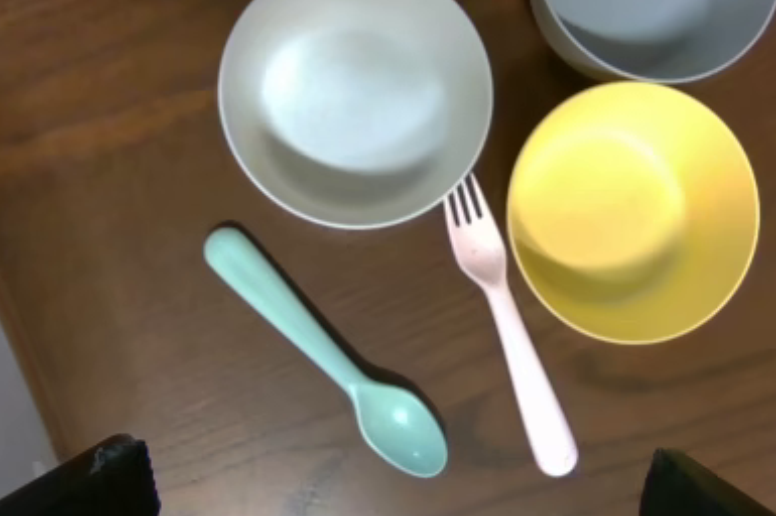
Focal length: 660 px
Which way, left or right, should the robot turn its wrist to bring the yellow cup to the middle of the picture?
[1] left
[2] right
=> 2
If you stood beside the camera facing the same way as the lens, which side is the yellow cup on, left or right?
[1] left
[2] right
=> 2
